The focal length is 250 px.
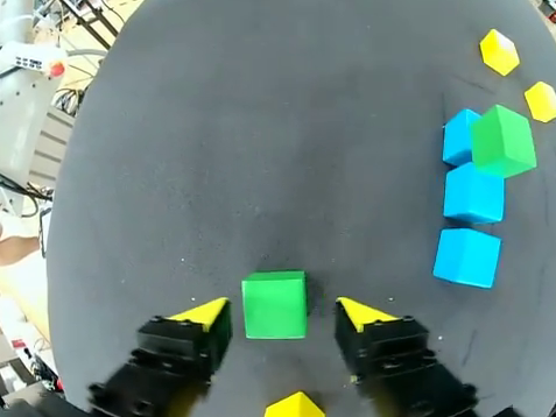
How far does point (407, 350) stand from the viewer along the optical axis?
0.065 metres

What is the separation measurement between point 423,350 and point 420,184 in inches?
4.07

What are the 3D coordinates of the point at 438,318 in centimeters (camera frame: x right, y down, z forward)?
(10.3, 7.2, 12.3)

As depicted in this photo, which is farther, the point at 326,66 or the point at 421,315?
the point at 326,66

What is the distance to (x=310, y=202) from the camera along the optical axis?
5.60 inches

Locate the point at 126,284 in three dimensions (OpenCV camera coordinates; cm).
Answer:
(-11.4, 5.6, 15.2)

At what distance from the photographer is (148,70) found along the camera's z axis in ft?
0.571

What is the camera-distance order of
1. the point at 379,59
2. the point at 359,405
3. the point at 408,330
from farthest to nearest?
1. the point at 379,59
2. the point at 359,405
3. the point at 408,330

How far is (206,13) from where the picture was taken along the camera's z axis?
17.6 cm

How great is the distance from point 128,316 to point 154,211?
3.33 inches

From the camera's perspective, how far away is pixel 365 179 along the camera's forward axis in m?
0.140

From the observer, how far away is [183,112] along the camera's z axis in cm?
16.1

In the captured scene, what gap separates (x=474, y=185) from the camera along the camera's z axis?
0.338 ft

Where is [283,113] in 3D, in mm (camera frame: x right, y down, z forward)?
(3, -61, 151)

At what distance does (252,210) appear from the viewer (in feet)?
0.479

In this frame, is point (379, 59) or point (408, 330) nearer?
point (408, 330)

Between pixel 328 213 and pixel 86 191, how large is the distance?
19.9 cm

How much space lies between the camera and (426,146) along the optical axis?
13.7 cm

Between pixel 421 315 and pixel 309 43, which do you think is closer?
pixel 421 315

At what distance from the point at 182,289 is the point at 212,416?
10.7 cm

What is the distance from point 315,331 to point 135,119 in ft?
0.670

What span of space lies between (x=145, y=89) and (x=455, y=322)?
0.298 metres

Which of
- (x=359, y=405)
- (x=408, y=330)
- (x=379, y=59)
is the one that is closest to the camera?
(x=408, y=330)
